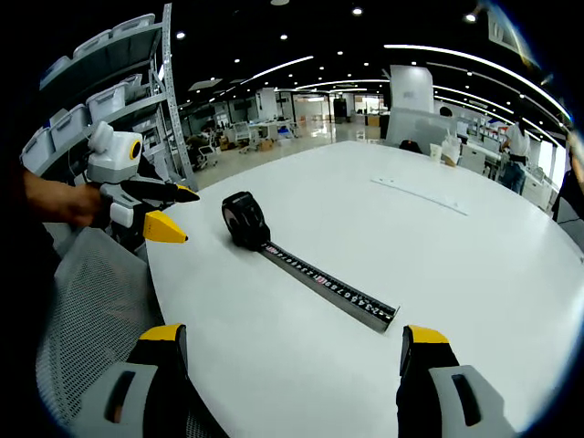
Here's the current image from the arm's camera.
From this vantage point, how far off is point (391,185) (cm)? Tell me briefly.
From the lens, point (391,185) is about 47.5 centimetres away.
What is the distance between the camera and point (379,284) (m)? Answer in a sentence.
Seen from the camera, point (379,284) lies at a depth of 0.230 metres.
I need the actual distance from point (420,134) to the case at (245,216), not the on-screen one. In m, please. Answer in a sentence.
In the real scene, point (420,134) and the case at (245,216) are separated by 1.112 metres, point to point.
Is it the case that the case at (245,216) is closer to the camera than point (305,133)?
Yes
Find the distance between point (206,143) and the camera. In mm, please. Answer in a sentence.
The estimated depth of point (206,143) from the camera is 3059 millimetres.
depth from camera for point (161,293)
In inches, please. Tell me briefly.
Along the camera's viewing axis, point (161,293) is 9.9 inches out.
